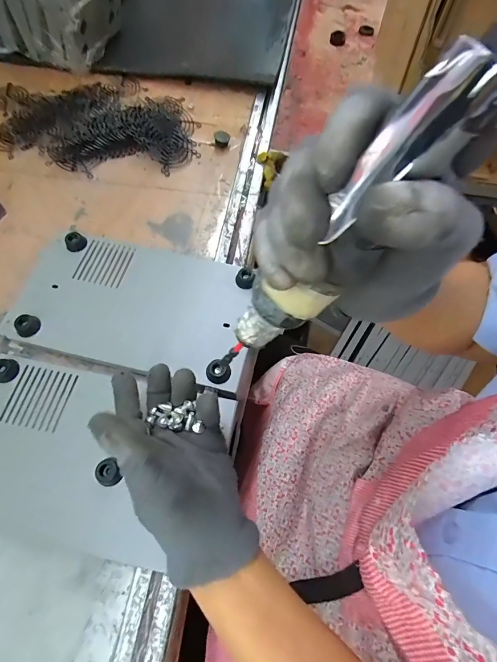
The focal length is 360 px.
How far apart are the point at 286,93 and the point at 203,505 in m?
0.635

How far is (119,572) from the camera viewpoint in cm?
31.0

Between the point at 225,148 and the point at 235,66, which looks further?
the point at 235,66

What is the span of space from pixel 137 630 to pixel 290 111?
0.701 m

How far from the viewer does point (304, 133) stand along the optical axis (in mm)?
567

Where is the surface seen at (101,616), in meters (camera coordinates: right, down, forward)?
(-0.123, 0.238, 0.296)

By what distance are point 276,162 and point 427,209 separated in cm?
45.0

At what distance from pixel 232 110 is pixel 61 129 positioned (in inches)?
10.33

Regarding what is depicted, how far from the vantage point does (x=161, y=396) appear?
306mm

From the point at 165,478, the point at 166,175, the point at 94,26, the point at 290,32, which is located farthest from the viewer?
the point at 290,32

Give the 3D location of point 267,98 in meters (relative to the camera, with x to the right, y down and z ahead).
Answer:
(0.030, -0.382, 0.582)

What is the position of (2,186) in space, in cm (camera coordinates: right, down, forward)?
(-35.0, -20.6, 50.6)

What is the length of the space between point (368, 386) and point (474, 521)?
12.44 inches

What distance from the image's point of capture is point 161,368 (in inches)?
12.22

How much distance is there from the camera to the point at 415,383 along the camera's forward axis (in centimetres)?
58.6

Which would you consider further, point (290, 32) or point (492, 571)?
point (290, 32)

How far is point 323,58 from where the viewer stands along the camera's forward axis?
645mm

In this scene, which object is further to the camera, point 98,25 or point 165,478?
point 98,25

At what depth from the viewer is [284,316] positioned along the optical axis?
19.7 centimetres

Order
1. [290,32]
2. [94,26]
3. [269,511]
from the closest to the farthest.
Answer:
[269,511] < [94,26] < [290,32]

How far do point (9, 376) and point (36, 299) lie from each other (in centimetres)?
9.4

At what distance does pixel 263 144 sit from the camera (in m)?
0.539

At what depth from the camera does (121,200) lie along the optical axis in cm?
49.1
